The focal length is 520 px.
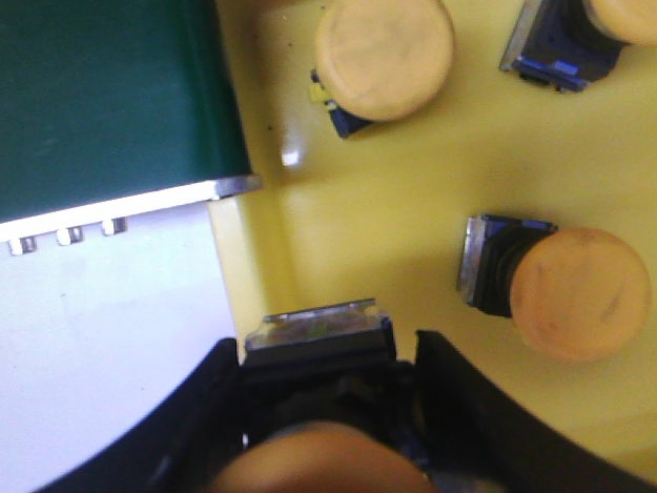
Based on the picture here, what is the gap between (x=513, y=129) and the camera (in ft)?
0.698

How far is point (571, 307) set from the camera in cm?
14.3

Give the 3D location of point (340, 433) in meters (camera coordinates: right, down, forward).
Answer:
(0.002, 0.029, 0.082)

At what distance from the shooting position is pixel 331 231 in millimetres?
217

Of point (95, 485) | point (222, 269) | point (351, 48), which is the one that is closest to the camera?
point (95, 485)

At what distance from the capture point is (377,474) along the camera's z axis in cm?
7.7

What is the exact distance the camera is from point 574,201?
0.708ft

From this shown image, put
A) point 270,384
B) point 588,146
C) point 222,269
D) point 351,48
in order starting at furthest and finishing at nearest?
point 588,146 → point 222,269 → point 351,48 → point 270,384

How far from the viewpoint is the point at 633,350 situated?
0.734 feet

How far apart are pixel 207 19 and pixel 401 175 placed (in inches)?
3.93

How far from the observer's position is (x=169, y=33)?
0.470 feet

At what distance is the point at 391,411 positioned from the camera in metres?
0.095

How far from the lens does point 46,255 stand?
0.222 meters

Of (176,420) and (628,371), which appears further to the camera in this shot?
(628,371)

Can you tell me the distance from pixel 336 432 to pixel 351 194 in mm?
143

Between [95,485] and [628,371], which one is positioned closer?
[95,485]

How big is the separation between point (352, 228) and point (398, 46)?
93mm

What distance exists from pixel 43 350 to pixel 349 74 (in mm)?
182

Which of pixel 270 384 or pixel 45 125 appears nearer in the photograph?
pixel 270 384

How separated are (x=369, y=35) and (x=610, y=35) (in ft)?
0.230

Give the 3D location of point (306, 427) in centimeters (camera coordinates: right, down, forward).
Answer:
(-0.4, 3.0, 8.8)

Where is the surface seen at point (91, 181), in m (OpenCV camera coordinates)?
(-0.067, -0.019, 0.147)

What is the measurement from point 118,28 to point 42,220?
0.058 meters
